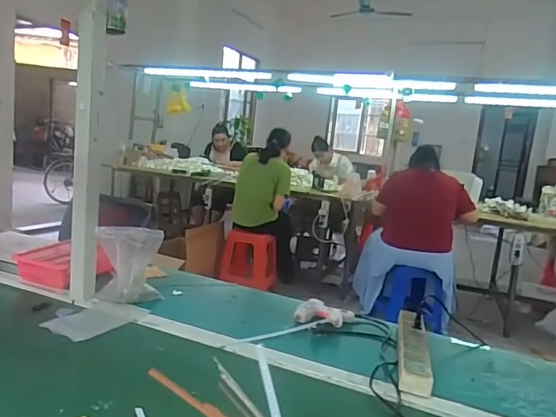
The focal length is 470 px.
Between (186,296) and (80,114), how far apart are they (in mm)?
484

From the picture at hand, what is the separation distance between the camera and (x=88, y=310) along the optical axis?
38.52 inches

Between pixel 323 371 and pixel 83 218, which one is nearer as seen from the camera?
pixel 323 371

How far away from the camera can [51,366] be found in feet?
2.582

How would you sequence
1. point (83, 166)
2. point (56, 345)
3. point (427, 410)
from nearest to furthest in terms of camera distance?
point (427, 410) < point (56, 345) < point (83, 166)

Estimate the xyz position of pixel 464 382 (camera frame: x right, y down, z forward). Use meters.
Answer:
(0.328, 0.308, 0.862)

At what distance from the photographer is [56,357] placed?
814mm

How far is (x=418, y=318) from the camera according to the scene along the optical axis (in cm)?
101.3

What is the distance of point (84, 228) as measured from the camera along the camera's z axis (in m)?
1.001

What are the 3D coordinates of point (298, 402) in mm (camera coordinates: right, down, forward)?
(31, 309, 751)

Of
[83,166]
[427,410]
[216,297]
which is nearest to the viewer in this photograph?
[427,410]

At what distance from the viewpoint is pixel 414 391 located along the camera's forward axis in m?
0.792

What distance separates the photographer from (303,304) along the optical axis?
1093 mm

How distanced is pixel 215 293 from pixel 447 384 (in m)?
0.565

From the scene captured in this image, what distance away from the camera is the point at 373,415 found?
72.7 cm

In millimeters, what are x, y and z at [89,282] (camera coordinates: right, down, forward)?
(-425, 167, 1031)

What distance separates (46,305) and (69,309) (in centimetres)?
5.1

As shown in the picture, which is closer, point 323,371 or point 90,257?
point 323,371

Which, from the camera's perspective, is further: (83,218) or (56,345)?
(83,218)

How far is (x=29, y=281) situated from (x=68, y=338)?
29.8cm

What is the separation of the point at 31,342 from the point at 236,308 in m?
0.443

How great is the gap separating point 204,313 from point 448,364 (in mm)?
508

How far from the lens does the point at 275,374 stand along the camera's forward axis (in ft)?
2.657
